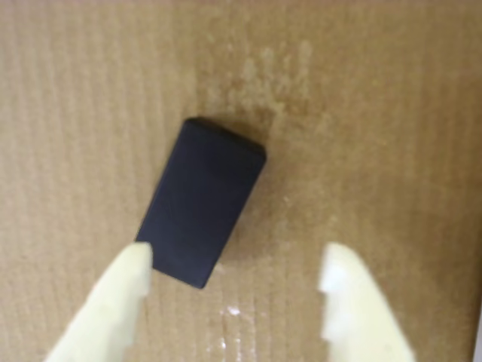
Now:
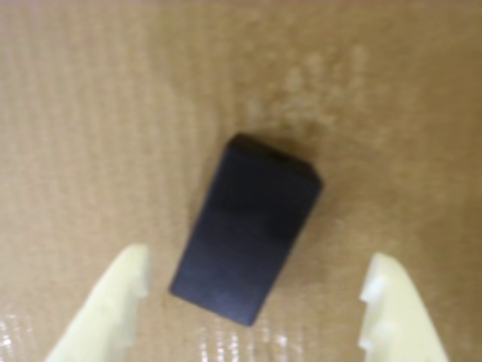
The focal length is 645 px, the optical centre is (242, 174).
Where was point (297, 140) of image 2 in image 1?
[251, 124]
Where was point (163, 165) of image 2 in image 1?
[132, 145]
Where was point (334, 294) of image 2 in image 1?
[283, 267]
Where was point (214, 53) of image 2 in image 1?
[180, 44]
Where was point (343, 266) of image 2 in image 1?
[291, 241]
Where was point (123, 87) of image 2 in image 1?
[98, 72]
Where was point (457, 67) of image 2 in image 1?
[388, 62]
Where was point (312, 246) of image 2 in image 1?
[263, 222]
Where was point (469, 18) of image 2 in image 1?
[397, 20]
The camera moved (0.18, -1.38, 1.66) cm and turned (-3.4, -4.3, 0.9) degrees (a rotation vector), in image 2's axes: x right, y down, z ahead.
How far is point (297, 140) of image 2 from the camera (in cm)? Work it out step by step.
Match in image 1: (251, 124)
Lens distortion: small
With the camera's turn undone = (251, 124) rotated by (3.4, 4.3, -0.9) degrees = (299, 84)
Disparity in y = 84 - 140 = -56 px
Pixels from centre = 84 - 174 = -90 px
Depth = (focal length · move down - pixels from centre · move ahead) / disparity = (645 · (-1.38) - (-90) · 1.66) / (-56) = (-890.1 - (-149.4)) / (-56) = -740.7 / (-56) = 13.2 cm
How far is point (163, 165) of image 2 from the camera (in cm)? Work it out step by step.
Match in image 1: (132, 145)
Lens distortion: small
With the camera's turn undone = (132, 145) rotated by (3.4, 4.3, -0.9) degrees = (180, 108)
Disparity in y = 108 - 165 = -57 px
Pixels from centre = 108 - 174 = -66 px
Depth = (focal length · move down - pixels from centre · move ahead) / disparity = (645 · (-1.38) - (-66) · 1.66) / (-57) = (-890.1 - (-109.56)) / (-57) = -780.54 / (-57) = 13.7 cm
